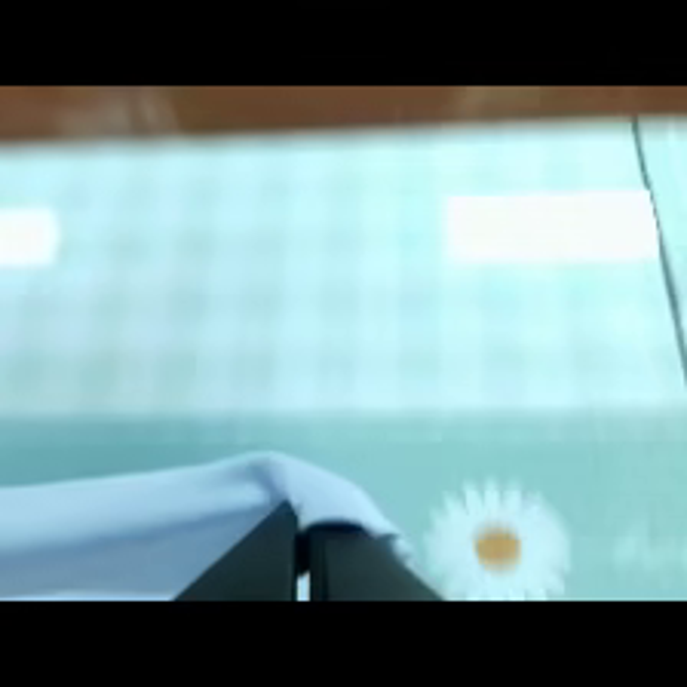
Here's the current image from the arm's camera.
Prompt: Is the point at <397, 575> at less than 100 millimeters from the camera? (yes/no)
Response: no

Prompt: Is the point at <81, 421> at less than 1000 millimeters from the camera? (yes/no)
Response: yes

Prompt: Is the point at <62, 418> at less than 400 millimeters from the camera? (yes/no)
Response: no

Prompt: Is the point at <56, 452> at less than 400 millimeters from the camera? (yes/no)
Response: no

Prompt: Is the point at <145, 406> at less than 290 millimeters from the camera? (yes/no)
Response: no

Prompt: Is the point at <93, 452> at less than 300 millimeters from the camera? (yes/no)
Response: no

